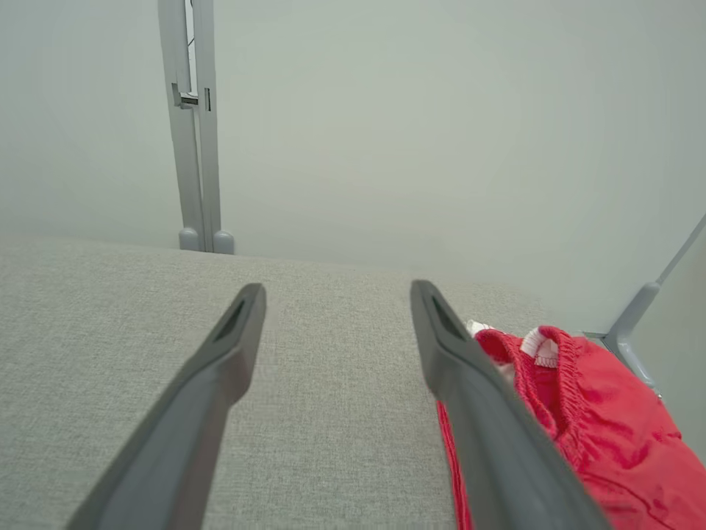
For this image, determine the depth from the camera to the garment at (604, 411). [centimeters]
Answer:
23.6 cm.
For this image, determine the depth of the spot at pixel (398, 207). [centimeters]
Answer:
70.5 cm.
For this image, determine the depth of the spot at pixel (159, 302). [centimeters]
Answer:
32.8 cm.
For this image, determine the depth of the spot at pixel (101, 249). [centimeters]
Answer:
39.2 cm.
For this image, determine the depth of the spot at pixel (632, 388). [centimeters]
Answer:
26.4 cm.
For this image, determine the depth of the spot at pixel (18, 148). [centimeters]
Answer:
59.0 cm.
